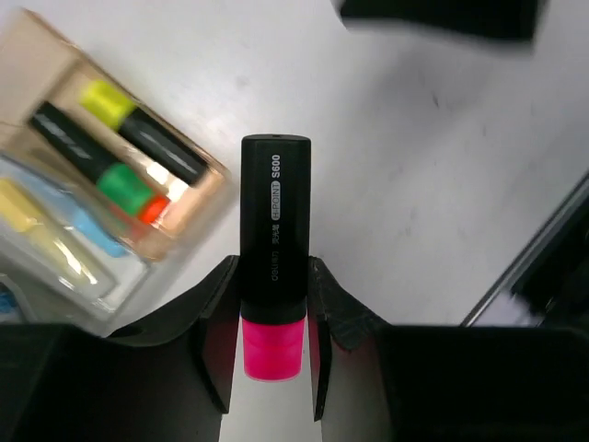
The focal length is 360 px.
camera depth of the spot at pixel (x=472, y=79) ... 308 mm
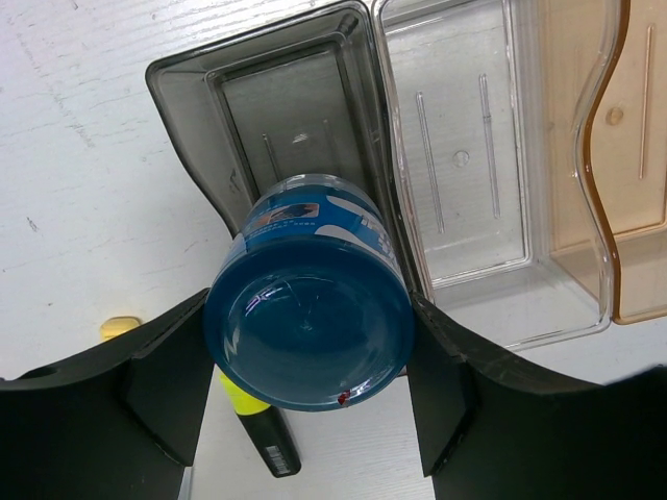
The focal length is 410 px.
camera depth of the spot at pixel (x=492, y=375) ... 74 mm
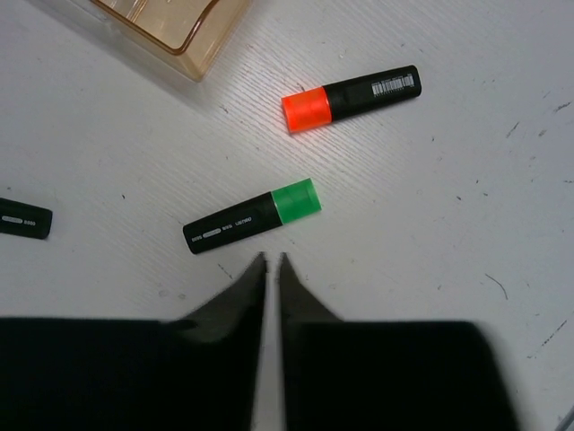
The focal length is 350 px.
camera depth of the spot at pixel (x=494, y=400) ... 30 mm
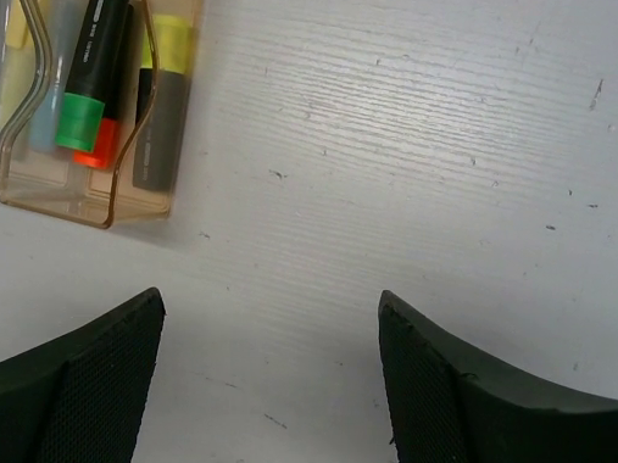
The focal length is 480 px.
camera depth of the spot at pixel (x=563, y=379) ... 252 mm
